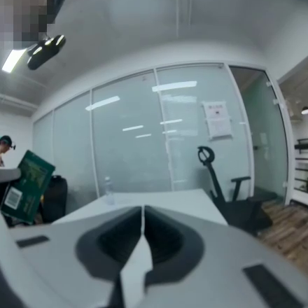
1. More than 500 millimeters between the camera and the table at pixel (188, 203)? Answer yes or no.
Yes.
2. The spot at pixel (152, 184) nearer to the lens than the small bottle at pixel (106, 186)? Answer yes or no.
No.
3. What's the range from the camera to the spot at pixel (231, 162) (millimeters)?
1180 millimeters, roughly.
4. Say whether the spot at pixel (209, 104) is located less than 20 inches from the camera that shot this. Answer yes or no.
No.
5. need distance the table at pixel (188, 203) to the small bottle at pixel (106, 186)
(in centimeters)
About 64.8 centimeters apart.
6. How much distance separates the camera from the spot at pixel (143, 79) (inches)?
53.4 inches from the camera.
